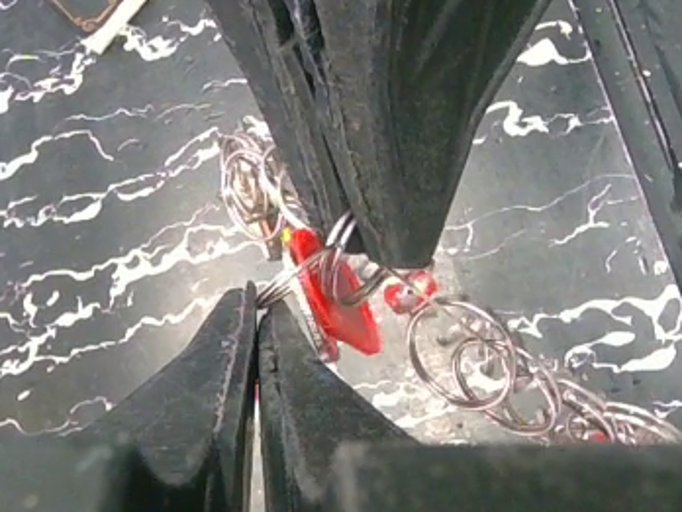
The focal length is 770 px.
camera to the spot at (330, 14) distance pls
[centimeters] ~10.4 centimeters
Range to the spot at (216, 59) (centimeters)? ~51.0 centimeters
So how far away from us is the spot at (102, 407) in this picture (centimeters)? ~49.7 centimeters
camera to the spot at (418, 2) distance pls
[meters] ~0.116 meters
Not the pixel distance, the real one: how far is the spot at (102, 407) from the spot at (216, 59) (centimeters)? ~24.3 centimeters
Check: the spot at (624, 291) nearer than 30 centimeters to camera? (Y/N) N
